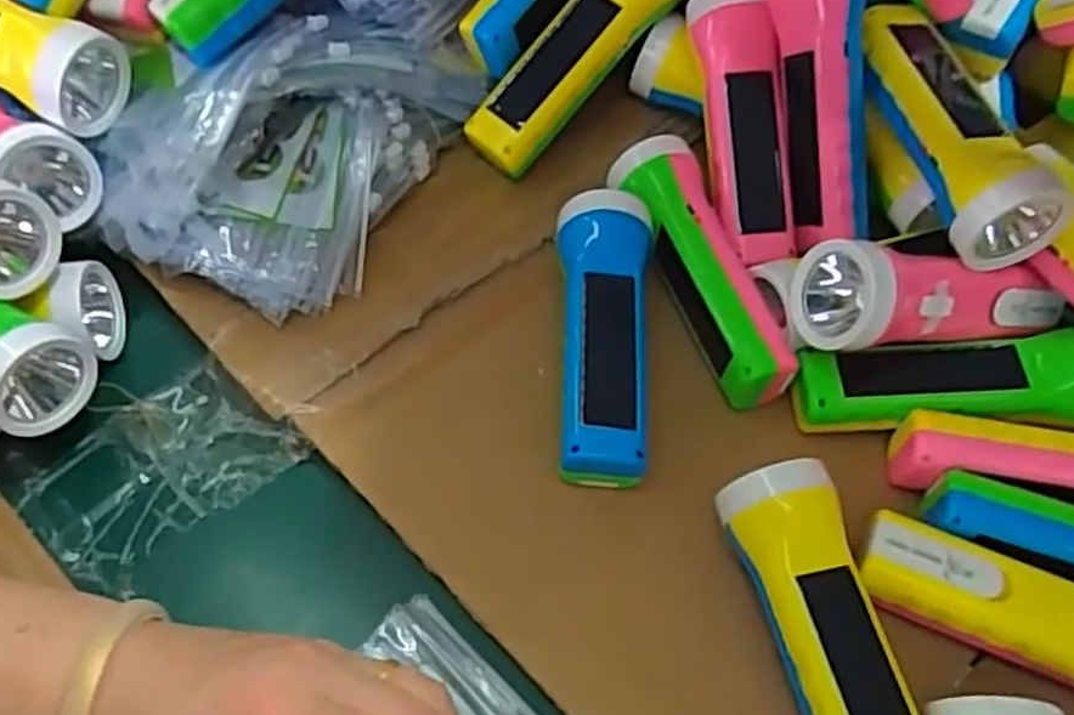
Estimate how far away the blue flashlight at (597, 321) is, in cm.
46.8
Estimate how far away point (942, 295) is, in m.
0.424
